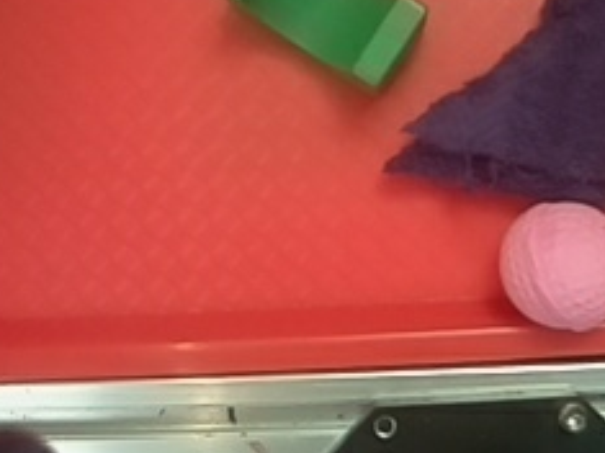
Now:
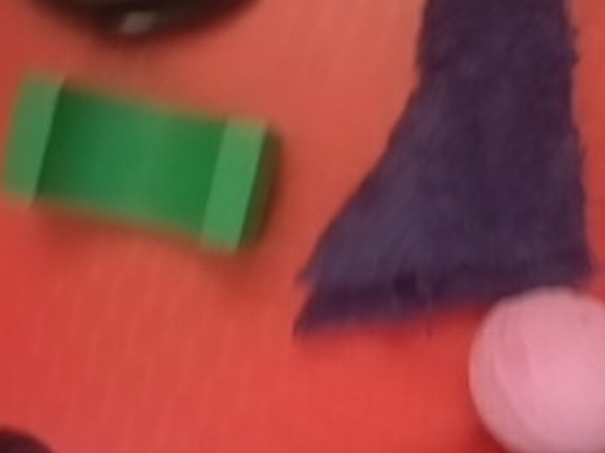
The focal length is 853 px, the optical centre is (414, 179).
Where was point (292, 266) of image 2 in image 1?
[400, 121]
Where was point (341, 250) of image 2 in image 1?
[437, 124]
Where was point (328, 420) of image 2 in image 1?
[379, 247]
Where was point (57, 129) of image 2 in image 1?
out of view
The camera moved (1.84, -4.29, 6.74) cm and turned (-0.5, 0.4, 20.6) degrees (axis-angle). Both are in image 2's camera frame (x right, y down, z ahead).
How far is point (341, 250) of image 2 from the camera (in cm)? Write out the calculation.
Match in image 1: (437, 124)
Lens distortion: small
With the camera's turn undone = (437, 124) rotated by (0.5, -0.4, -20.6) degrees = (409, 113)
Shift in y = 113 - 250 = -137 px
Pixels from centre = 113 - 179 = -66 px
Depth = (focal length × move down - pixels from centre × move ahead) / shift = (853 × (-4.29) - (-66) × 6.74) / (-137) = (-3659.37 - (-444.84)) / (-137) = -3214.53 / (-137) = 23.5 cm
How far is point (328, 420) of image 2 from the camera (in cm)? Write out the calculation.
Match in image 1: (379, 247)
Lens distortion: small
With the camera's turn undone = (379, 247) rotated by (0.5, -0.4, -20.6) degrees = (398, 249)
Shift in y = 249 - 420 = -171 px
Pixels from centre = 249 - 179 = 70 px
Depth = (focal length × move down - pixels from centre × move ahead) / shift = (853 × (-4.29) - 70 × 6.74) / (-171) = (-3659.37 - 471.8) / (-171) = -4131.17 / (-171) = 24.2 cm
